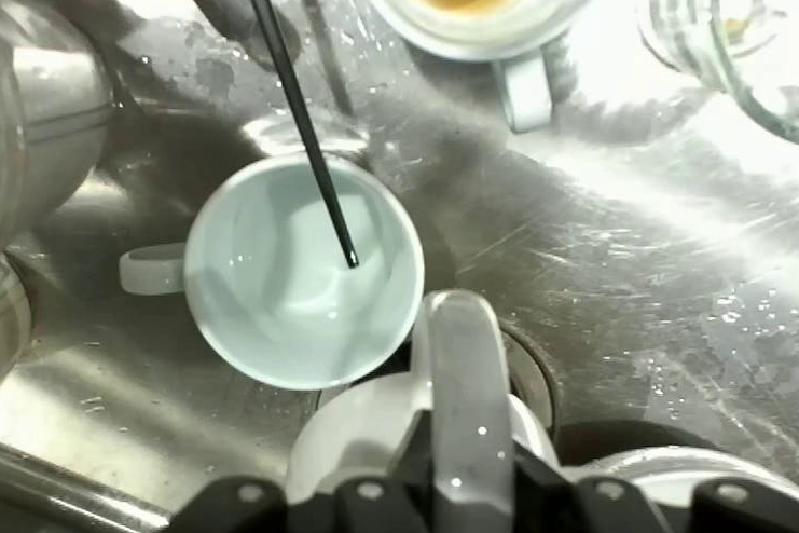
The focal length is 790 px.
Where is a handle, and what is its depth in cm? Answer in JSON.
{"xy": [150, 265], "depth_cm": 30.0}
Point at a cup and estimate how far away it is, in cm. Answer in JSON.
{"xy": [303, 319], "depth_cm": 34.3}
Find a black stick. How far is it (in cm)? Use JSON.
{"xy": [293, 104], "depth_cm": 26.2}
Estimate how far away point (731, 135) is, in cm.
32.2
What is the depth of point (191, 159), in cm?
34.5
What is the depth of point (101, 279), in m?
0.367
